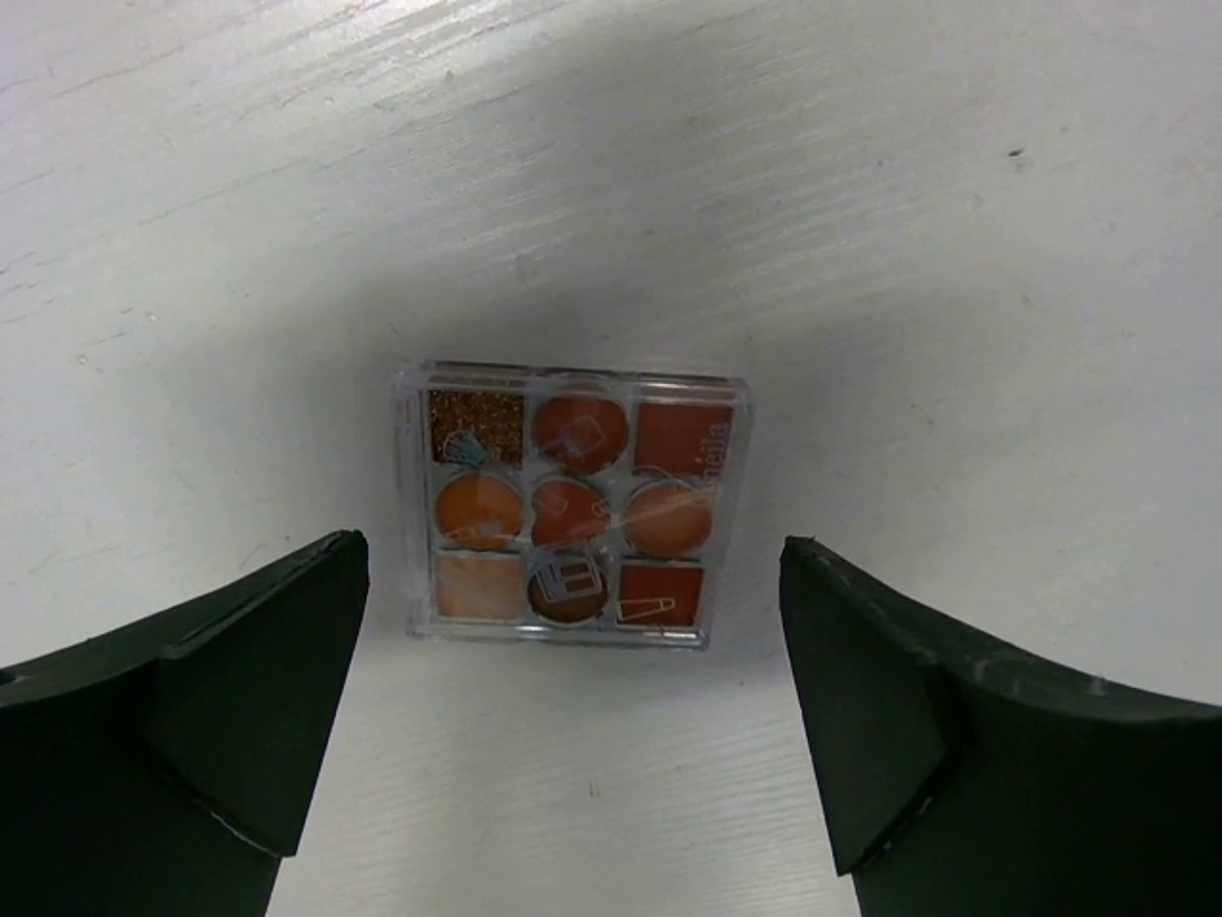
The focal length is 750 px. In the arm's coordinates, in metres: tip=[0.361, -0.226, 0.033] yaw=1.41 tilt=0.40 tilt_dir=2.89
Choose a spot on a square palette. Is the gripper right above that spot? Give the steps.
Square palette: at (569, 495)
Where the gripper would land: (569, 512)
Error right in the picture ≈ -0.001 m
Error up in the picture ≈ 0.004 m
Picture right, in the arm's axes = (cos(yaw), sin(yaw)) = (cos(1.41), sin(1.41)) = (0.160, 0.987)
Picture up, in the arm's axes = (-sin(yaw), cos(yaw)) = (-0.987, 0.160)
Move = error right * picture right + error up * picture up = -0.001 * (0.160, 0.987) + 0.004 * (-0.987, 0.160) = (-0.004, 0.000) m
Goal = tip + move = (0.361, -0.226) + (-0.004, 0.000) = (0.357, -0.226) m
Distance to move = sqrt((-0.004)^2 + 0.000^2) = 0.004 m
Lined up (within 0.02 m)? 0.004 < 0.02, so yes
